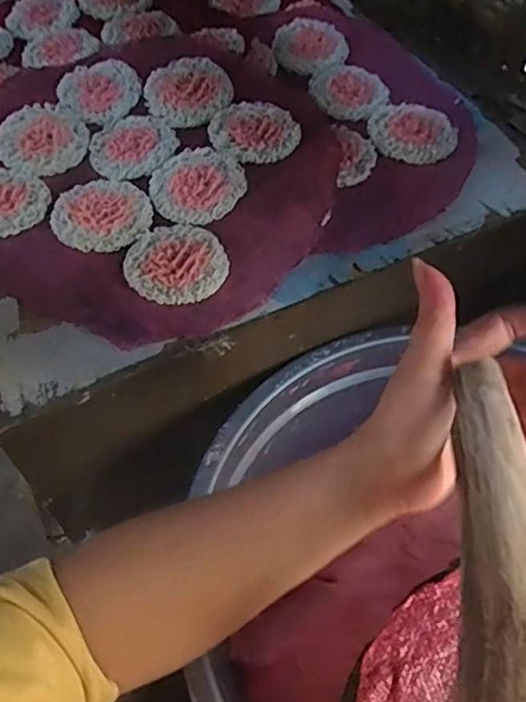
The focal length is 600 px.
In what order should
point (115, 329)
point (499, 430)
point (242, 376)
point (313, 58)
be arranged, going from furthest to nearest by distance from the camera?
point (313, 58)
point (242, 376)
point (115, 329)
point (499, 430)

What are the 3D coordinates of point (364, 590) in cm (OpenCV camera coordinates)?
(8.7, 20.6, 51.0)

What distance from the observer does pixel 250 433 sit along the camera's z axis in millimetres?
485

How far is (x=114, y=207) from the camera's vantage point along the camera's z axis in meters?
0.497

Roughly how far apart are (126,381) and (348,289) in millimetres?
184

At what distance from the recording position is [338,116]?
58.8 centimetres

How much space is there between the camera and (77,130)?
552 millimetres

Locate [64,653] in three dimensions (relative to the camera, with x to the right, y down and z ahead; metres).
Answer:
(-0.092, 0.139, 0.268)

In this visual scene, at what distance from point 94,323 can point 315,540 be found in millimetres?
230

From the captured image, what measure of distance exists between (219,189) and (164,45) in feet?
0.658

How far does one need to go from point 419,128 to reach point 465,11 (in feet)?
1.166

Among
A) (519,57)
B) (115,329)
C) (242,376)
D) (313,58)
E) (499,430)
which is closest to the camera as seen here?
(499,430)

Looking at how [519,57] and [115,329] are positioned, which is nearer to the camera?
[115,329]

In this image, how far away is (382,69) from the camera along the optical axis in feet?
2.074

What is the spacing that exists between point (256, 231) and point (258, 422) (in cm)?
15.5

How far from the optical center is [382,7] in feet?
3.096

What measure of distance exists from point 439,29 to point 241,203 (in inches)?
20.90

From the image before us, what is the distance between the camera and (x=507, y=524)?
25.2 centimetres

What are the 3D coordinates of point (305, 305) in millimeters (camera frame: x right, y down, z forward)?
(32, -34, 463)

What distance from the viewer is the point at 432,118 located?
0.577m

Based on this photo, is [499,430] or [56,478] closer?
[499,430]

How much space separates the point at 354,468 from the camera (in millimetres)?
302

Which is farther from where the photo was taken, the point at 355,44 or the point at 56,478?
the point at 355,44
